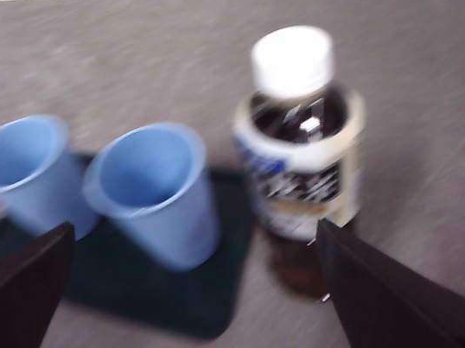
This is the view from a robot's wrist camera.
Q1. To grasp the oolong bottle, what opening width is needed?
(a) 21.0 cm
(b) 11.2 cm
(c) 6.0 cm
A1. c

